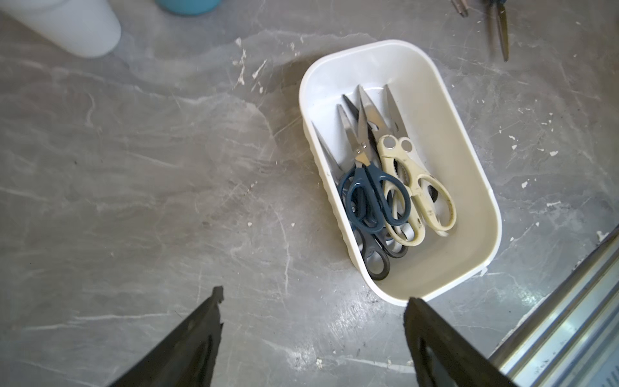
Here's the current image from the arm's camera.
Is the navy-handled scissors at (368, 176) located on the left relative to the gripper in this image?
No
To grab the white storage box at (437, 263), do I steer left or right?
Right
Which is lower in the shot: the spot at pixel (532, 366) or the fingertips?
The spot at pixel (532, 366)
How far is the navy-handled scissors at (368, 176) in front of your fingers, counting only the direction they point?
6.4 in
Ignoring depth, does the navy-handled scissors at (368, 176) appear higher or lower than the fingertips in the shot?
Higher
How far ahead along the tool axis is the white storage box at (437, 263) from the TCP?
4.5 in
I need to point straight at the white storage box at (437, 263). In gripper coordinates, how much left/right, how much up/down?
5.4 in to the right; 3.5 in down
